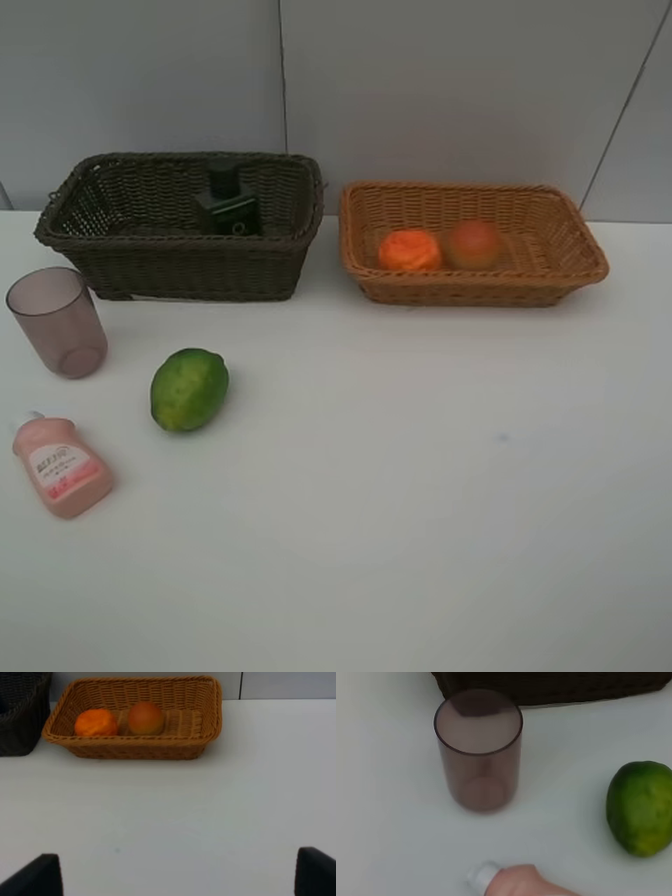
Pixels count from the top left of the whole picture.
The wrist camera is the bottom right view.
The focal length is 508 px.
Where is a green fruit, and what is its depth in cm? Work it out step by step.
Location: (644, 807)
Endpoints: (644, 761), (644, 856)
Apparent span = 856 - 761 = 95 px
True span ≈ 8.0 cm
Depth = focal length · true span / apparent span = 508 · 8.0 / 95 = 42.8 cm
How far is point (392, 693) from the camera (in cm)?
53.4
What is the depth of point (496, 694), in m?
0.413
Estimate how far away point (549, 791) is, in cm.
47.9
